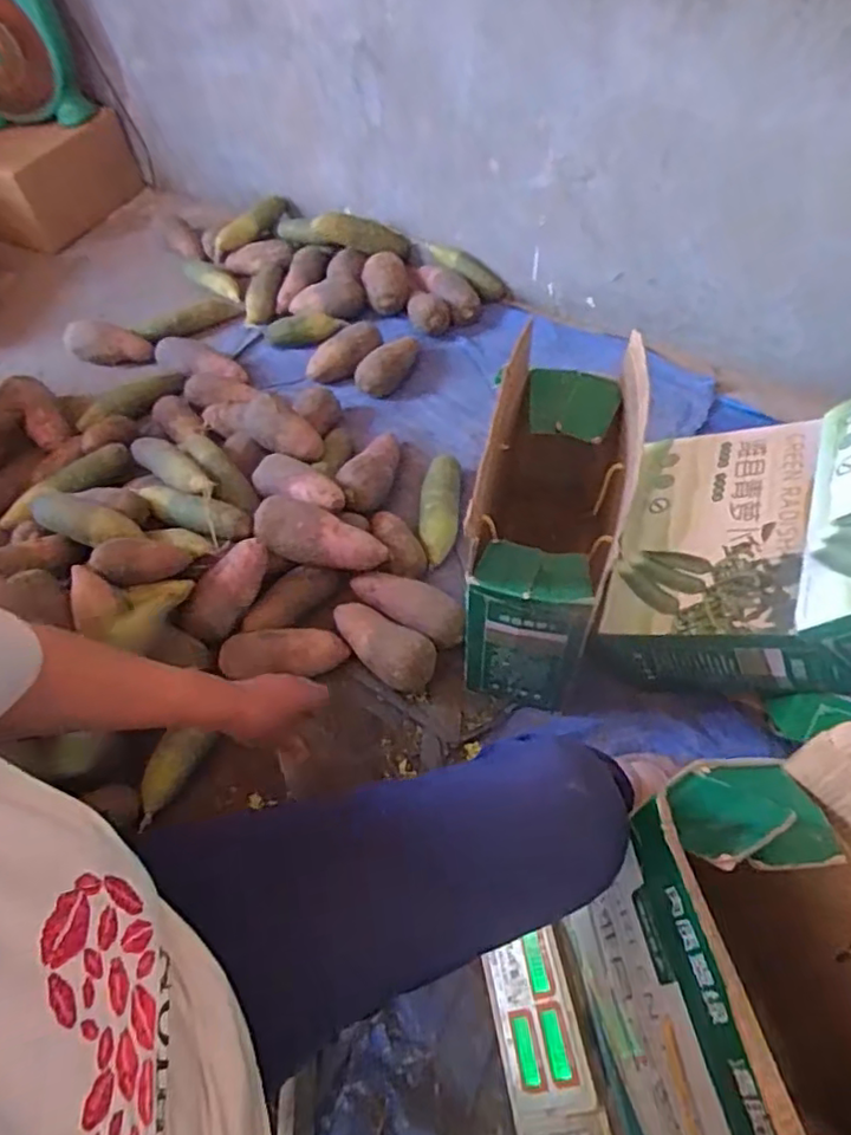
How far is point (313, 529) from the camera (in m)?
0.951
